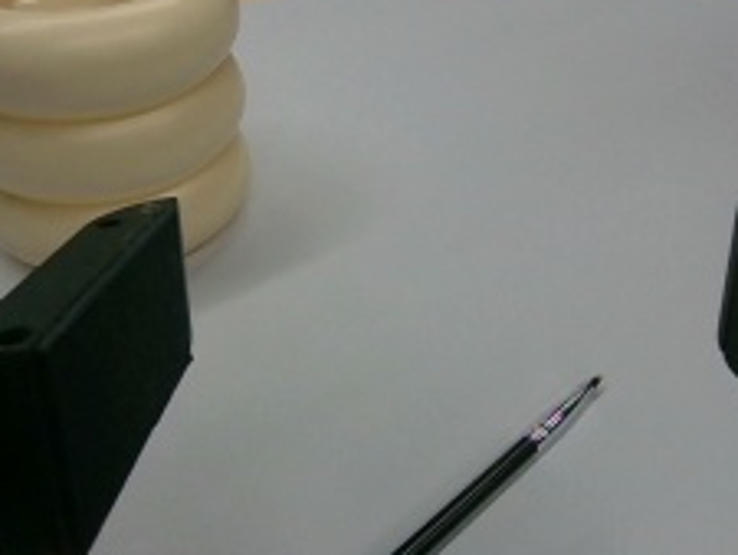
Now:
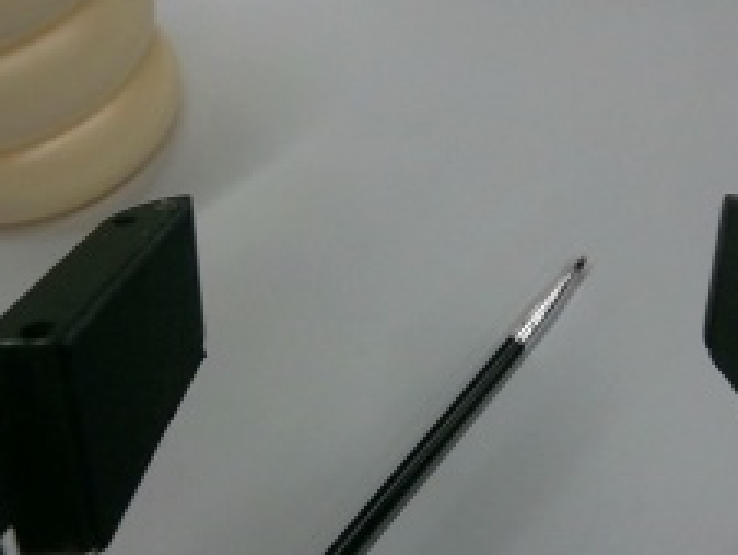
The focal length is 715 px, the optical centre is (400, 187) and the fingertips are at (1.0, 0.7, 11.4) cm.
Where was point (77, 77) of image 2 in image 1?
[168, 152]
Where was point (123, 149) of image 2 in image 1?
[192, 223]
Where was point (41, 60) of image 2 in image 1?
[142, 133]
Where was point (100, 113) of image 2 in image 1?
[176, 189]
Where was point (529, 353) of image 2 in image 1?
[544, 453]
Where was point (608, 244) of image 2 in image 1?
[624, 366]
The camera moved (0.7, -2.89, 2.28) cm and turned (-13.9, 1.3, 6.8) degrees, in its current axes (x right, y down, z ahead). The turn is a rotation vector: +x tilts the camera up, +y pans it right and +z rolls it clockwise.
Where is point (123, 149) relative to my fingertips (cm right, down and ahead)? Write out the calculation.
In image 1: (192, 223)
Lens distortion: small
Without the rotation = (192, 223) rotated by (13.9, -1.3, -6.8) degrees = (167, 74)
Parallax in y = 74 − 149 = -75 px
Pixels from centre = 74 − 187 = -113 px
Depth = (focal length × move down − pixels from centre × move ahead) ÷ parallax = (715 × (-2.89) − (-113) × 2.28) ÷ (-75) = (-2066.35 − (-257.64)) ÷ (-75) = -1808.71 ÷ (-75) = 24.1 cm
Right of the camera = (x − centre x) × depth ÷ focal length = (123 − 400) × 24.1 ÷ 715 = -9.3 cm
Down from the camera = (y − centre y) × depth ÷ focal length = (149 − 187) × 24.1 ÷ 715 = -1.3 cm
Offset = (right, down, depth) − fingertips = (-9.3, -1.3, 24.1) − (1.0, 0.7, 11.4) = (-10.3, -2.0, 12.7) cm
Would the fingertips close on that exact spot? no
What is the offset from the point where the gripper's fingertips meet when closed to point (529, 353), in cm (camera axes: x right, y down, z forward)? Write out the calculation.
In image 1: (544, 453)
Lens distortion: small
Without the rotation = (544, 453) rotated by (13.9, -1.3, -6.8) degrees = (539, 252)
Parallax in y = 252 − 353 = -101 px
Pixels from centre = 252 − 187 = 65 px
Depth = (focal length × move down − pixels from centre × move ahead) ÷ parallax = (715 × (-2.89) − 65 × 2.28) ÷ (-101) = (-2066.35 − 148.2) ÷ (-101) = -2214.55 ÷ (-101) = 21.9 cm
Right of the camera = (x − centre x) × depth ÷ focal length = (529 − 400) × 21.9 ÷ 715 = 4.0 cm
Down from the camera = (y − centre y) × depth ÷ focal length = (353 − 187) × 21.9 ÷ 715 = 5.1 cm
Offset = (right, down, depth) − fingertips = (4.0, 5.1, 21.9) − (1.0, 0.7, 11.4) = (3.0, 4.4, 10.5) cm
Would the fingertips close on that exact spot? no
